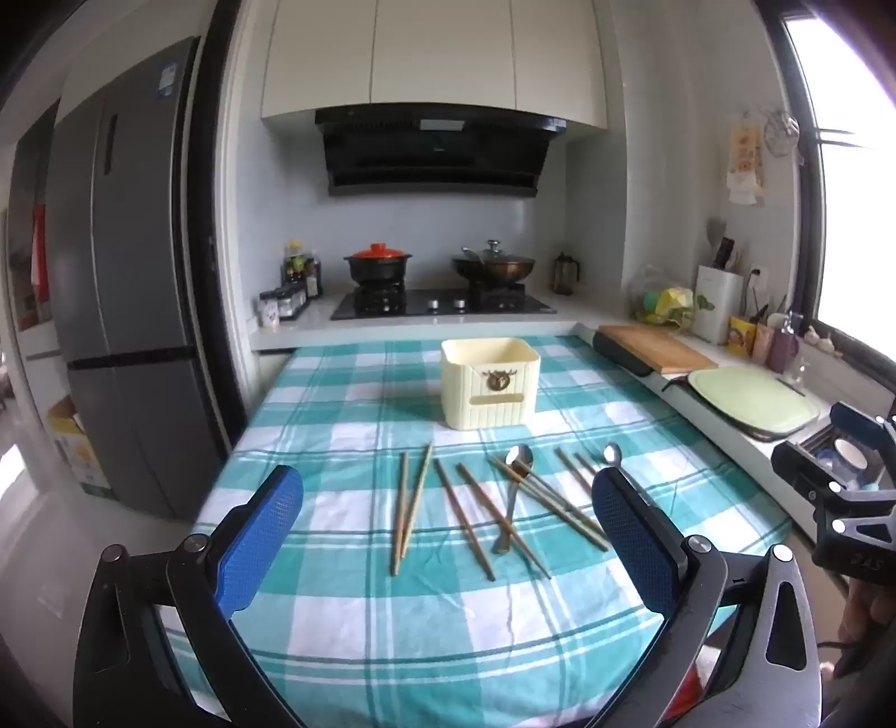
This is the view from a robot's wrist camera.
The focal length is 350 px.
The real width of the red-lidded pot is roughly 20.1 centimeters.
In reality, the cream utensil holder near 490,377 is 16.6 centimeters wide.
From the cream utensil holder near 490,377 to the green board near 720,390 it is 50.9 centimeters.
